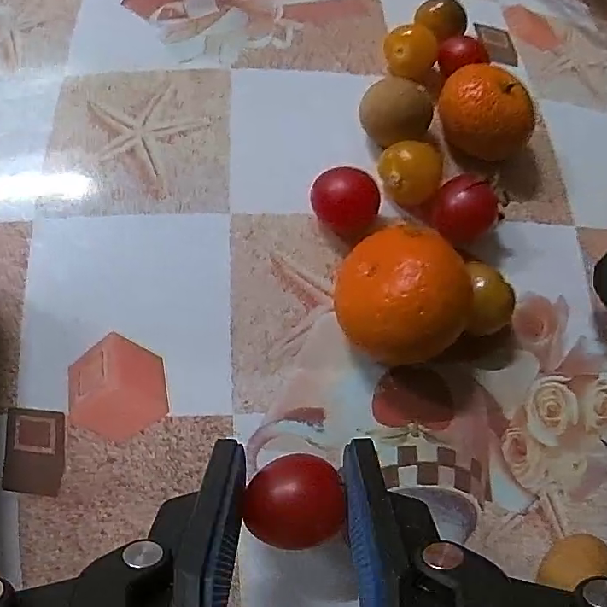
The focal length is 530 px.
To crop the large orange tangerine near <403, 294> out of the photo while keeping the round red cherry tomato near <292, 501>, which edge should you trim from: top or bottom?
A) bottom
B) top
B
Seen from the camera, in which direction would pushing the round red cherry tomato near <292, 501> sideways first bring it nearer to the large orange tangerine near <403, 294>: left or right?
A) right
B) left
A
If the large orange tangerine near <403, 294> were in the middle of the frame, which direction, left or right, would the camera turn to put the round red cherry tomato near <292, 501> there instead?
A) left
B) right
A
